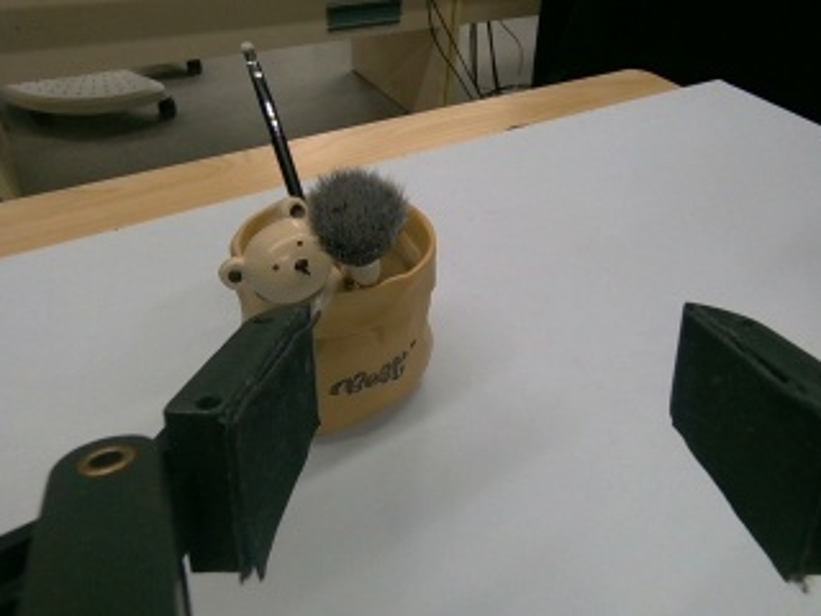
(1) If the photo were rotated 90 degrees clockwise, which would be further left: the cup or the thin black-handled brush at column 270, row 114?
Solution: the cup
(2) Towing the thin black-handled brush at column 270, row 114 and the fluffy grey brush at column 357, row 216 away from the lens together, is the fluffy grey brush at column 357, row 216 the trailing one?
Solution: yes
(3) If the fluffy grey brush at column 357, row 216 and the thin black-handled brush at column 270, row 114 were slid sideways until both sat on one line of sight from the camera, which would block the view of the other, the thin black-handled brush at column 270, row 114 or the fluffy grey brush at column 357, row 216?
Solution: the fluffy grey brush
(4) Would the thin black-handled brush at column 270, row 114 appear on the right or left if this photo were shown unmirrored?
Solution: left
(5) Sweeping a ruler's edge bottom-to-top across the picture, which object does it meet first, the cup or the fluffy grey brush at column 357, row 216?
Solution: the cup
